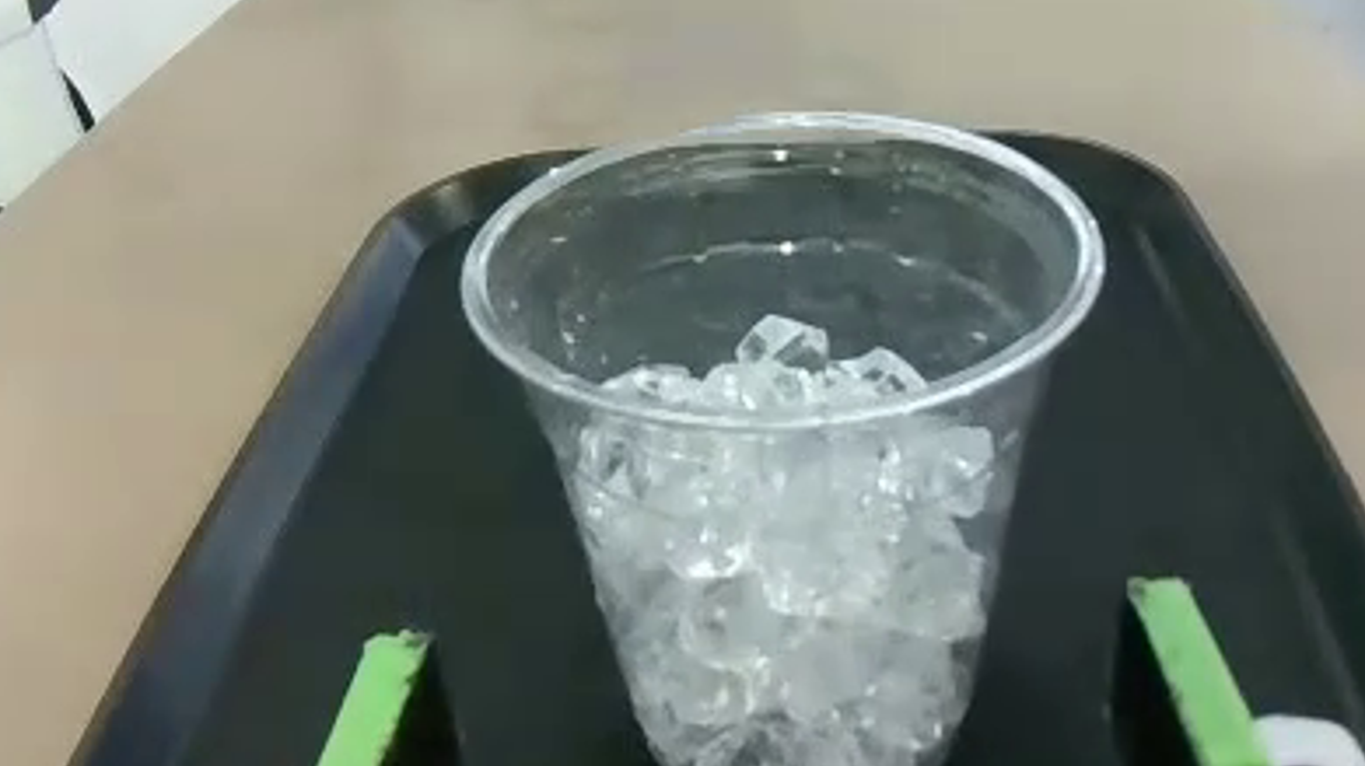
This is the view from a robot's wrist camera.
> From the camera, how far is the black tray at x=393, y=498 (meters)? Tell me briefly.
From the viewpoint of this photo, the black tray at x=393, y=498 is 0.305 meters away.
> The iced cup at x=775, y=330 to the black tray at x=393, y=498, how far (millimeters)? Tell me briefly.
The distance from the iced cup at x=775, y=330 to the black tray at x=393, y=498 is 131 millimeters.
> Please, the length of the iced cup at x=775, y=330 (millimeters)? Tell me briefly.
From one end to the other, the iced cup at x=775, y=330 is roughly 110 millimeters.
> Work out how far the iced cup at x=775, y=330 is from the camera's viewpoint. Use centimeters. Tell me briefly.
The iced cup at x=775, y=330 appears at a camera distance of 22.3 centimeters.
